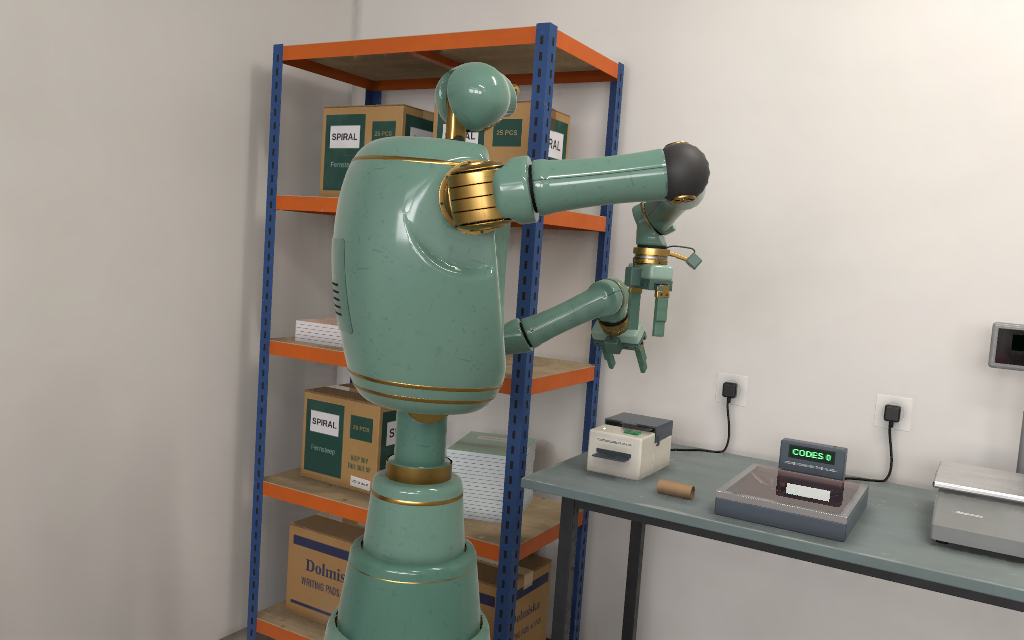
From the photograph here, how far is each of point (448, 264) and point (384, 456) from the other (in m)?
1.194

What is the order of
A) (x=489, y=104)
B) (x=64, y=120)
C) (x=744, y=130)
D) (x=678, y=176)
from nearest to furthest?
1. (x=678, y=176)
2. (x=489, y=104)
3. (x=64, y=120)
4. (x=744, y=130)

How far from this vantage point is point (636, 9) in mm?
2374

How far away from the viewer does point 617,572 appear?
97.16 inches

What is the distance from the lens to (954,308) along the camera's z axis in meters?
2.007

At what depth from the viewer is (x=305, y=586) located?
8.484 feet

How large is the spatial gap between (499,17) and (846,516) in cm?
176.5

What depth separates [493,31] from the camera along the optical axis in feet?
6.824

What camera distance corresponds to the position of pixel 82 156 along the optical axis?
6.844 feet

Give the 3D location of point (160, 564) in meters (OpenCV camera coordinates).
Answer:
(-0.997, 0.693, 2.411)

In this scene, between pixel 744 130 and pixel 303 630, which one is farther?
pixel 303 630

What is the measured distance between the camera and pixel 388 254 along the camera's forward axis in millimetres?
1406

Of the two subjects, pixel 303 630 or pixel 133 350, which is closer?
pixel 133 350

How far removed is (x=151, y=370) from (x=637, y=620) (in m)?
1.532

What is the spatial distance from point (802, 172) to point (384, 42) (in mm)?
1138

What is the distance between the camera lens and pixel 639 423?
6.621 feet

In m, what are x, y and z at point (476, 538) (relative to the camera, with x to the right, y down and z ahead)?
(-0.090, 0.557, 2.167)

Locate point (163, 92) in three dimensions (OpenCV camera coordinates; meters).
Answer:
(-0.928, -0.606, 2.263)

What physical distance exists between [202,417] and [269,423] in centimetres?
27.2

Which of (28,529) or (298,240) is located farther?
(298,240)

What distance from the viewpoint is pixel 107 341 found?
219.6cm

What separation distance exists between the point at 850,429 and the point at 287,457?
5.697 feet

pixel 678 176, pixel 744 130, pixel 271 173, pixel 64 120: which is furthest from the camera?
pixel 271 173
